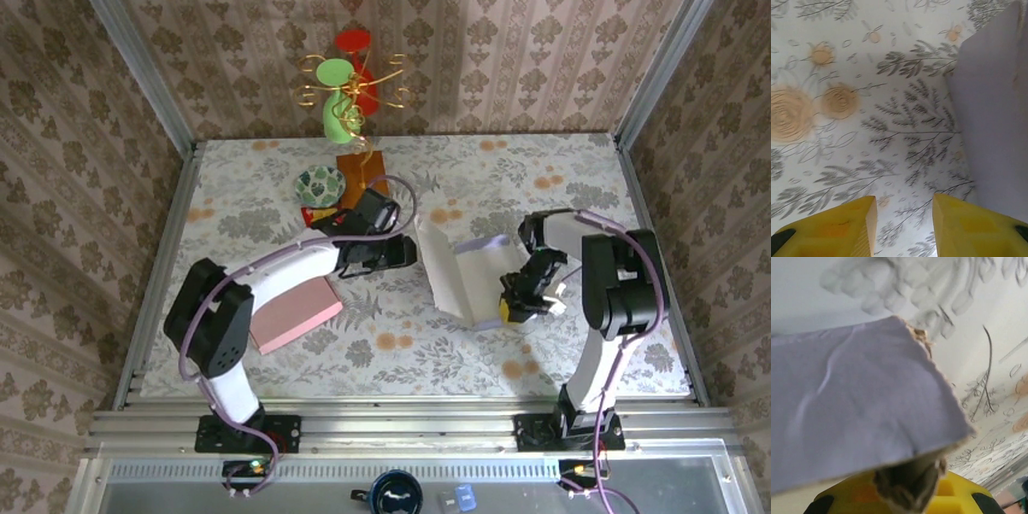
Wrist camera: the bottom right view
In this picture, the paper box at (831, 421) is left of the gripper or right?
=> Easy: left.
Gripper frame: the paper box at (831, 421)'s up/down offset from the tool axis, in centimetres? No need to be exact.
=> Roughly 5 centimetres up.
